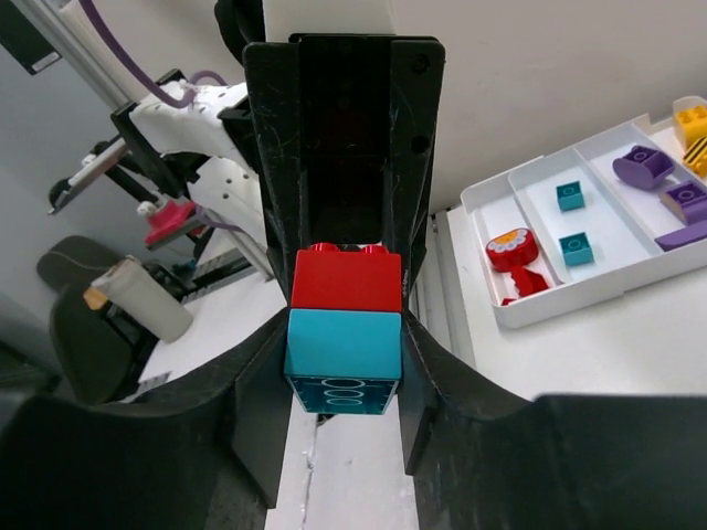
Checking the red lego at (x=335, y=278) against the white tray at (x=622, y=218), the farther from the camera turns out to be the white tray.
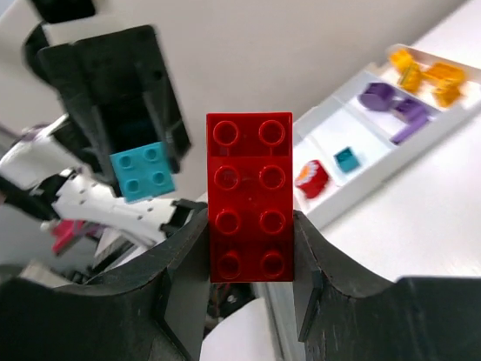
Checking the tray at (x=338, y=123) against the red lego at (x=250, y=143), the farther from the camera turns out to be the tray.
